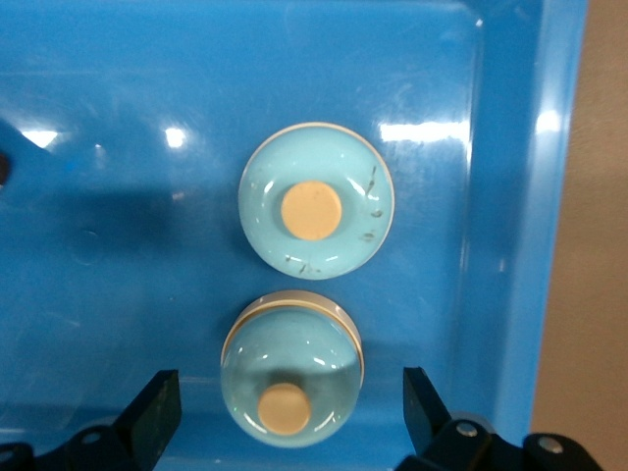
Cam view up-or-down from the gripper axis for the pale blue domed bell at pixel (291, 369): up
